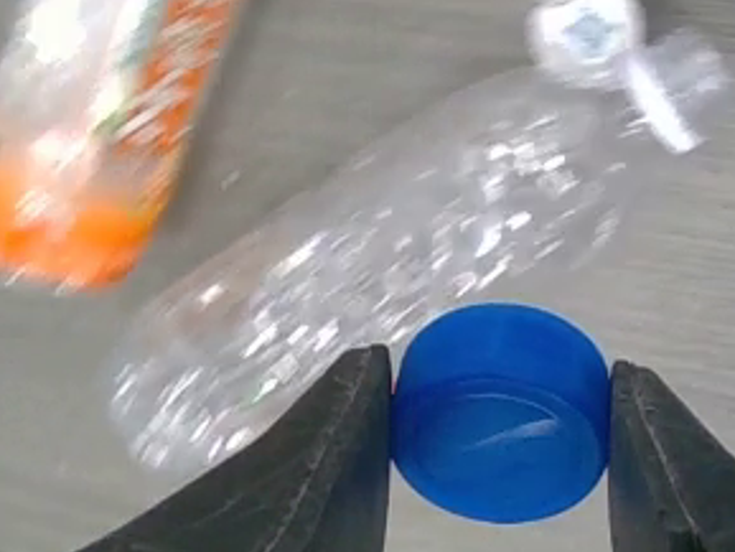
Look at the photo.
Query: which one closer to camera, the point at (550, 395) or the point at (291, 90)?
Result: The point at (550, 395), I think.
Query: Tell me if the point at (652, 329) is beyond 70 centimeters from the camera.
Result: no
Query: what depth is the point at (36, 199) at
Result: It's 32.3 centimeters away.
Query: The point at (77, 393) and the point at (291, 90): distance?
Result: Around 14.7 centimeters, point to point.
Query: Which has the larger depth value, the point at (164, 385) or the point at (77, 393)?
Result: Probably the point at (77, 393).
